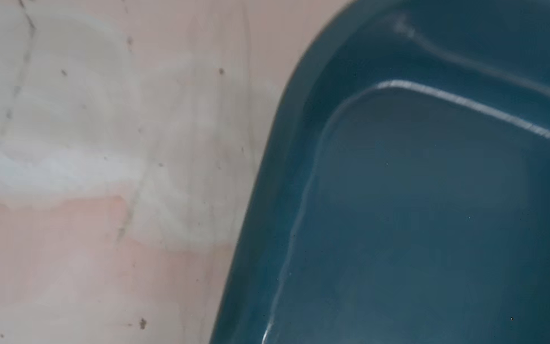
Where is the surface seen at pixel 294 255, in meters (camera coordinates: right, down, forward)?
(0.008, 0.032, 0.153)

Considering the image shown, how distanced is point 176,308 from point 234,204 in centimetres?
4.8

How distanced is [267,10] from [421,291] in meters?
0.122

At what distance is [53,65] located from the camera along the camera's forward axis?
0.501 feet

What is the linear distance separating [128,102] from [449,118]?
124 mm

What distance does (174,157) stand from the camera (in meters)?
0.153

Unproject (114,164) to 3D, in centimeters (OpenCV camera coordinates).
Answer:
(-6.0, -0.2, 15.4)

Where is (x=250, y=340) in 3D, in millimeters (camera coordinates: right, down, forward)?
(-10, 66, 155)

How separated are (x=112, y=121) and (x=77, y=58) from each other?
2.4 cm

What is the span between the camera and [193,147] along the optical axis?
0.502 ft

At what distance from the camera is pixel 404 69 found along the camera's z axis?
0.143m

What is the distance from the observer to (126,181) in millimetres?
154

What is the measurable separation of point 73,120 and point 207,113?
49 mm

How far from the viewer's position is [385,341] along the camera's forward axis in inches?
6.16

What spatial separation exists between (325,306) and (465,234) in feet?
0.216

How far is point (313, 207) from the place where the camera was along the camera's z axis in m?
0.152

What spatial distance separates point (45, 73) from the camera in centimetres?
15.3

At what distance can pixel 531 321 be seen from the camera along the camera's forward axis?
153 mm
